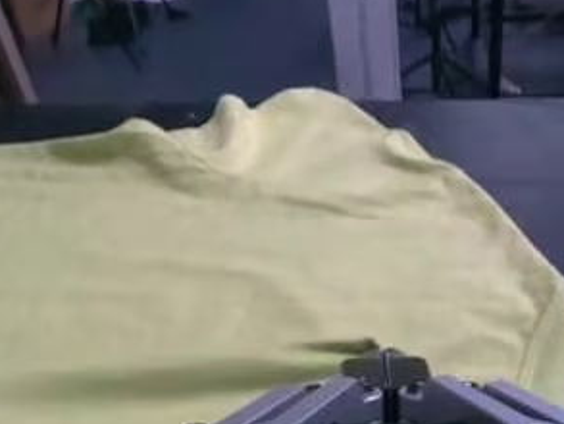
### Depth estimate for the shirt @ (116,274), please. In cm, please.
32.8cm.

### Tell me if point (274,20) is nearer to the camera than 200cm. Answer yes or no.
No.

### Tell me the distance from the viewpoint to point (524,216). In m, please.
0.324m.

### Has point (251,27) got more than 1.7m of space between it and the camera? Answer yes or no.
Yes.

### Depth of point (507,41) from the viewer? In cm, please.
298.8cm.

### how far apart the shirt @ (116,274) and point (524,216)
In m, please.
0.212m.

